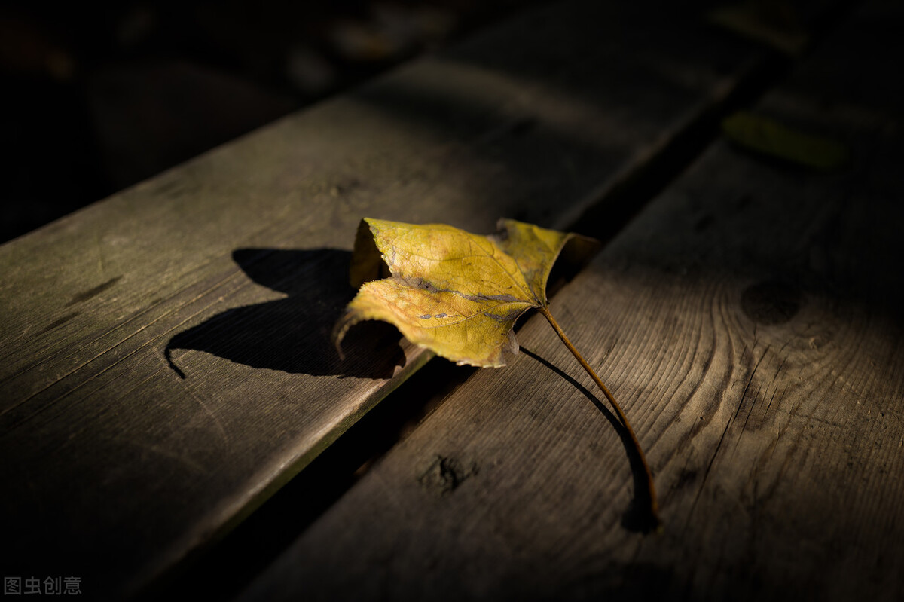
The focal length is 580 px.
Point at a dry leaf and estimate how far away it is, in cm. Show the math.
Location: (466, 292)
Opposite edges: (355, 240), (651, 471)
Apparent size = sqrt((651 - 355)^2 + (471 - 240)^2) = 375 px
True size: about 11.7 cm
Depth = focal length * true size / apparent size = 580 * 11.7 / 375 = 18.1 cm
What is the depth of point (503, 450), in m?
0.170
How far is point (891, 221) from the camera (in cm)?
25.4
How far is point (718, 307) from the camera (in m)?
0.212
